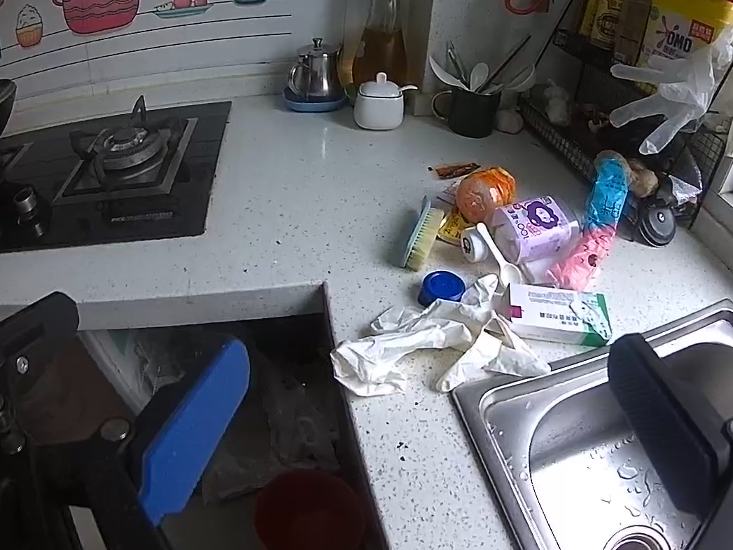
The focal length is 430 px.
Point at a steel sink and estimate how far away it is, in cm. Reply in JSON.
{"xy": [602, 436], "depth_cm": 31.3}
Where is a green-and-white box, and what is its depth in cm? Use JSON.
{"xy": [560, 314], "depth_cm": 38.9}
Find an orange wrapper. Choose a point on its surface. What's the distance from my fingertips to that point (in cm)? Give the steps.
Where the fingertips would meet: pixel (433, 330), depth ≈ 12.9 cm
Orange wrapper: pixel (486, 188), depth ≈ 49.5 cm
Ahead = object depth - fingertip depth = 49.5 - 12.9 = 36.6 cm
Right of the fingertips ≈ 6.5 cm
Down from the fingertips ≈ -6.4 cm
Distance = √(ahead² + right² + down²) = √(36.6² + 6.5² + (-6.4)²) = 37.7 cm
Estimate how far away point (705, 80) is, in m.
0.43
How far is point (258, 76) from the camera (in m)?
0.79
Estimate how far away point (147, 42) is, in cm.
67.0
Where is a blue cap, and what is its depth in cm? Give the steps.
Pixel: (442, 287)
Edge pixels: (418, 291), (464, 281)
Apparent size = √((464 - 418)² + (291 - 281)²) = 47 px
Physical size ≈ 4.7 cm
Distance = focal length × physical size / apparent size = 430 × 4.7 / 47 = 43.0 cm
